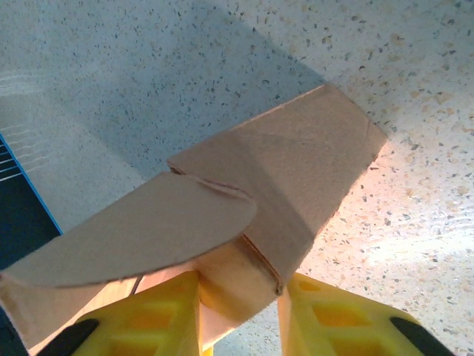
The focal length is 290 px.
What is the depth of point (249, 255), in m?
0.076
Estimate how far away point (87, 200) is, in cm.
42.2
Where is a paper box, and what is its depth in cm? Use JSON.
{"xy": [238, 214], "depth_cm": 7.3}
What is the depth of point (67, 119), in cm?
35.3
